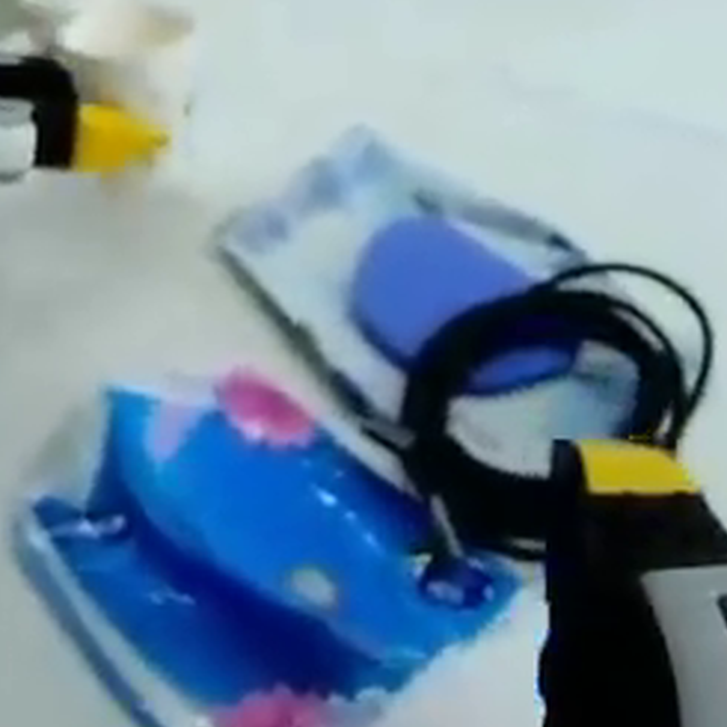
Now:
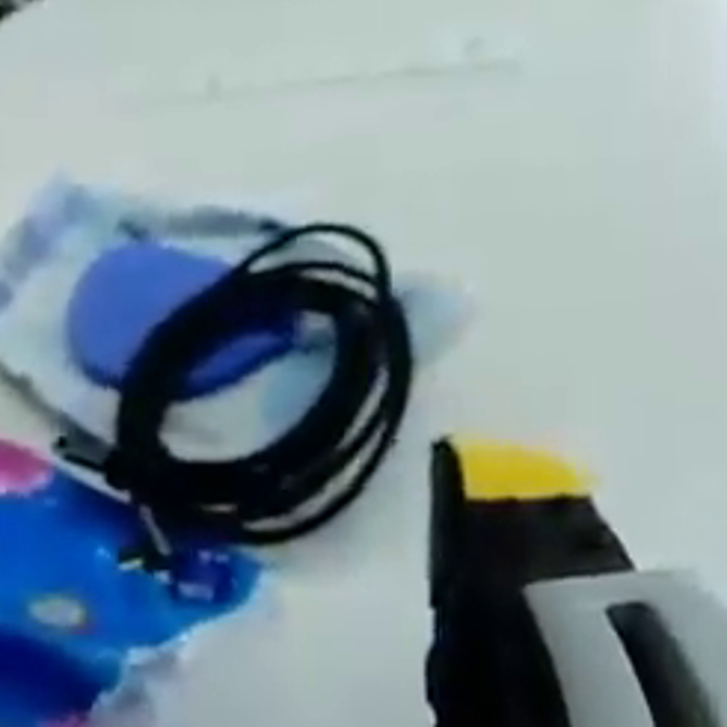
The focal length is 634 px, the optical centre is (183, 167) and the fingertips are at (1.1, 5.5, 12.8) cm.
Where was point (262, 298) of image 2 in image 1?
[561, 319]
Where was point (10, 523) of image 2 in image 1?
[272, 478]
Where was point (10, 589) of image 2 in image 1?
[273, 552]
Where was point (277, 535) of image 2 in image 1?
[534, 555]
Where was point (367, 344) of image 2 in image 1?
[661, 397]
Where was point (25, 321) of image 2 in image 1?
[305, 266]
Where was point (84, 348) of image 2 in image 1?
[369, 313]
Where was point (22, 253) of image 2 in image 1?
[311, 193]
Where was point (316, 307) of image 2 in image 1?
[605, 341]
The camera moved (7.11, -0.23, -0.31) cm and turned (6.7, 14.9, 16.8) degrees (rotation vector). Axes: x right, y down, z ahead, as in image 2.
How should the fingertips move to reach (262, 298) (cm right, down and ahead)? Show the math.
Match in image 1: (561, 319)
Lens distortion: too large to triangulate
Depth by eye ≈ 23.0 cm
Right of the camera ≈ 2.9 cm
Down from the camera ≈ 4.9 cm
Offset = (right, down, depth) - fingertips = (2.9, 4.9, 23.0) - (1.1, 5.5, 12.8) = (1.8, -0.6, 10.2) cm
Between the fingers? no
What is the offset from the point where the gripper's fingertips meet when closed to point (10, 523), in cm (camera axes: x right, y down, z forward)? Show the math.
Match in image 1: (272, 478)
Lens distortion: too large to triangulate
Depth by eye ≈ 18.2 cm
Right of the camera ≈ -5.8 cm
Down from the camera ≈ 11.9 cm
Offset = (right, down, depth) - fingertips = (-5.8, 11.9, 18.2) - (1.1, 5.5, 12.8) = (-6.9, 6.4, 5.4) cm
Between the fingers? no
